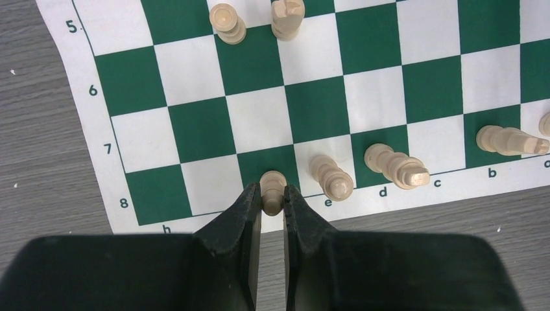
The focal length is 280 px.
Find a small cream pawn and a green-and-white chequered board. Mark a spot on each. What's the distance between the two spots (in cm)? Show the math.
Small cream pawn: pixel (227, 24), depth ~ 13.8 cm
Green-and-white chequered board: pixel (397, 74), depth ~ 17.3 cm
Gap across the image ~ 10.1 cm
Depth gap = 17.3 - 13.8 = 3.5 cm
Straight-line distance = sqrt(gap across the image**2 + depth gap**2) = sqrt(10.1**2 + 3.5**2) = 10.7 cm
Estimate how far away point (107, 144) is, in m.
0.18
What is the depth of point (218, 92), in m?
0.17
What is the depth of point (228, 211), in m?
0.10
